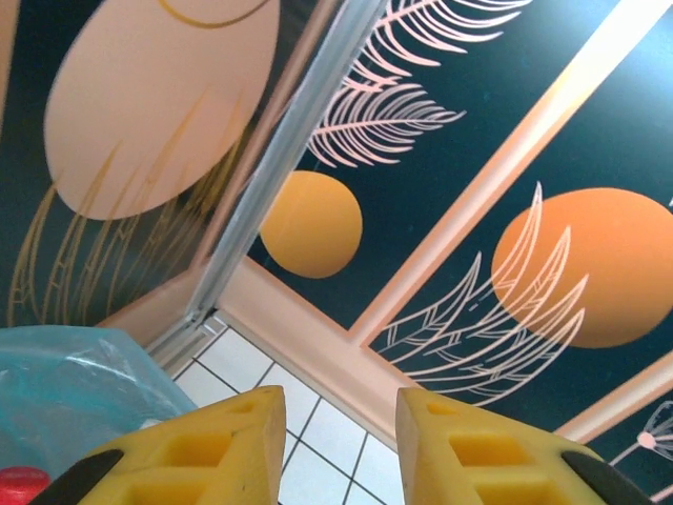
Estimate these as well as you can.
- depth of pixel (x=300, y=98): 22 inches
- nearer the camera, pixel (x=519, y=446) or pixel (x=259, y=325): pixel (x=519, y=446)
- pixel (x=444, y=216) depth estimate: 23 inches
- pixel (x=634, y=42) camera range: 18 inches
- farther from viewpoint pixel (x=334, y=389) vs pixel (x=198, y=73): pixel (x=334, y=389)
